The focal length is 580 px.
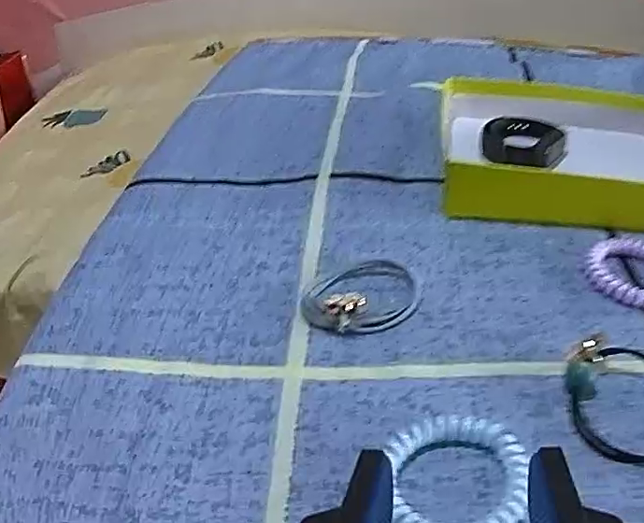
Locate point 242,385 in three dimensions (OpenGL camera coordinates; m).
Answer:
(-0.033, -0.048, -0.225)

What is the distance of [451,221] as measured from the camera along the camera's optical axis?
1.005 feet

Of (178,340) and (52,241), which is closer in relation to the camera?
(178,340)

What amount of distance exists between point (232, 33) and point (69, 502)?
1508 mm

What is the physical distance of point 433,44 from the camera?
576mm

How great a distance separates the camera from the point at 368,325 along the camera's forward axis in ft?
0.81

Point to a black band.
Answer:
(523, 140)

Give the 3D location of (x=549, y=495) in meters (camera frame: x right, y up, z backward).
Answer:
(0.039, -0.042, -0.091)

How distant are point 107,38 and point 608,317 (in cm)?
167.0

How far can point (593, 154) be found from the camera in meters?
0.37

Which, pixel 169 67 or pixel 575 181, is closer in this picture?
pixel 575 181

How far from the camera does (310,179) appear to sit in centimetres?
35.2

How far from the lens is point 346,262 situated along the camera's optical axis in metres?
0.28

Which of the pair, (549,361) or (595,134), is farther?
(595,134)

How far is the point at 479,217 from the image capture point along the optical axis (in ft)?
1.00

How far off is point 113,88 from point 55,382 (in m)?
1.29

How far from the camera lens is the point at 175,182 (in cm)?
36.6

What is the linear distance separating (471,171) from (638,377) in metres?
0.14

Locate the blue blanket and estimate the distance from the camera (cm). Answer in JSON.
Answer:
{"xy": [167, 330], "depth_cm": 25.5}

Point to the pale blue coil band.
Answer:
[459, 497]
